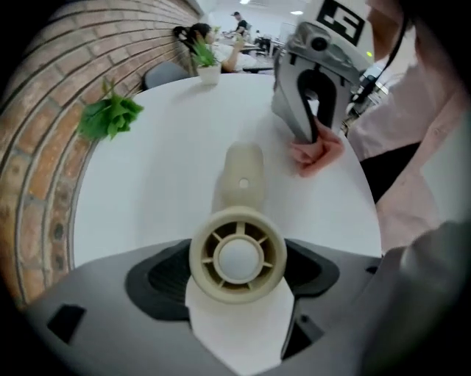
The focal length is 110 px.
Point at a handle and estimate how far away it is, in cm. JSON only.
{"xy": [243, 182], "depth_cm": 10.2}
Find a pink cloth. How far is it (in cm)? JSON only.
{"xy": [313, 157], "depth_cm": 9.9}
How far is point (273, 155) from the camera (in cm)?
14.4
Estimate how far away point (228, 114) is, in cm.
17.0
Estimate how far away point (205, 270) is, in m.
0.07
